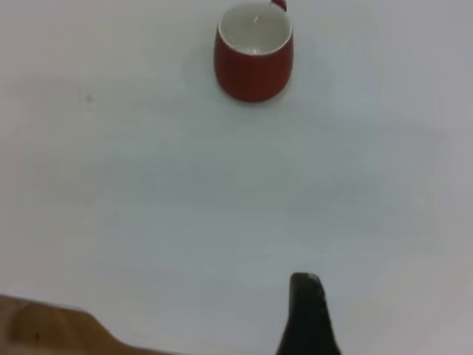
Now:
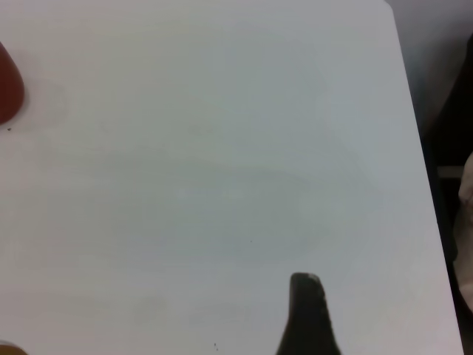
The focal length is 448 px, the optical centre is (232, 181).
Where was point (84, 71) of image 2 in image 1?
[162, 38]
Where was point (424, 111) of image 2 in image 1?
out of view
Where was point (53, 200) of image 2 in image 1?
[130, 173]
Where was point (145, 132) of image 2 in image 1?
[221, 106]
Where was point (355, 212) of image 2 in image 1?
[443, 206]
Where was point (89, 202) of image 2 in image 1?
[164, 178]
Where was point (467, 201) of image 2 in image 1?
out of view
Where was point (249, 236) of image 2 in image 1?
[324, 224]
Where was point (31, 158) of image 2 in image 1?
[109, 130]
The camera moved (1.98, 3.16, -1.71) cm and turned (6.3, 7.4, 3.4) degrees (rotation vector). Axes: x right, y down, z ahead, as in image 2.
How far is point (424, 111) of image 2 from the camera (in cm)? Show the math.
Match in image 1: out of view, so can't triangulate
Estimated depth ~ 97.0 cm
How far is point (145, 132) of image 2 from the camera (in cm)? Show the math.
Match in image 1: (221, 106)
Lens distortion: small
With the camera's turn undone = (221, 106) rotated by (-6.3, -7.4, -3.4) degrees = (160, 158)
Parallax in y = 158 - 132 = 26 px
Pixels from centre = 158 - 181 = -23 px
Depth = (focal length * move down - pixels from centre * move ahead) / parallax = (448 * 3.16 - (-23) * (-1.71)) / 26 = (1415.68 - 39.33) / 26 = 1376.35 / 26 = 52.9 cm
